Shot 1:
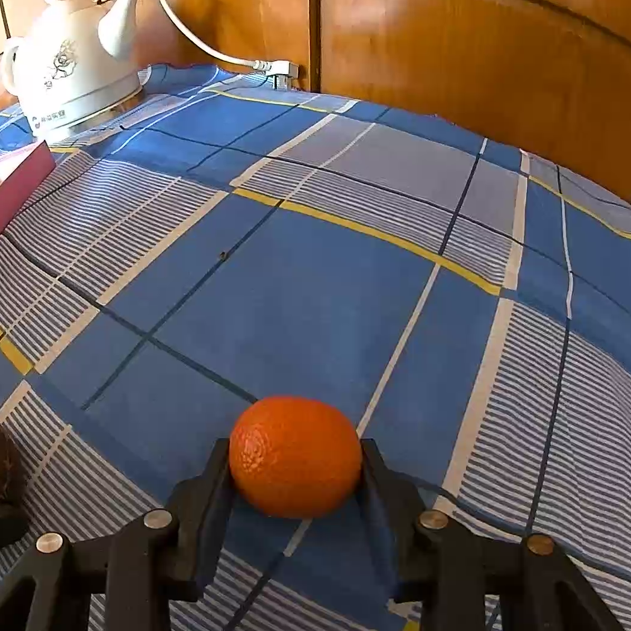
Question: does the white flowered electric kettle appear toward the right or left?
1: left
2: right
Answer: 1

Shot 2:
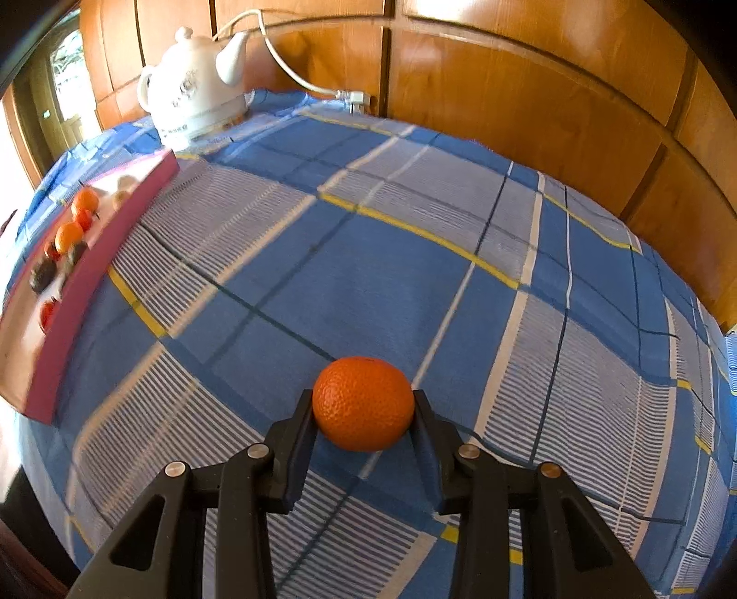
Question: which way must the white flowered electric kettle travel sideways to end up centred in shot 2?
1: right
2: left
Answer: 1

